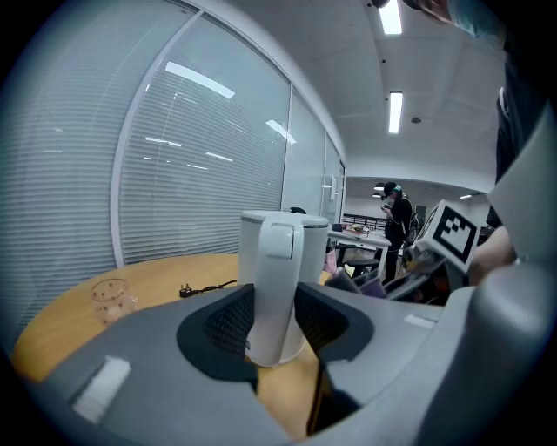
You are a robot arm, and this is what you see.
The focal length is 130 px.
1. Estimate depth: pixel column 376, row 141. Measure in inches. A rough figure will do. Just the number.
119
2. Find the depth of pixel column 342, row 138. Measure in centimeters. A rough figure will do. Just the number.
303
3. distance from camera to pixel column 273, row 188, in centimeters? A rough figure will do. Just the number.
106
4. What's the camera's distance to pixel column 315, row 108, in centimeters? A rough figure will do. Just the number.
153
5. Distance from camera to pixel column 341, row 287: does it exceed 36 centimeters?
No.
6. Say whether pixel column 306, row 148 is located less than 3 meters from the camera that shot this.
Yes.
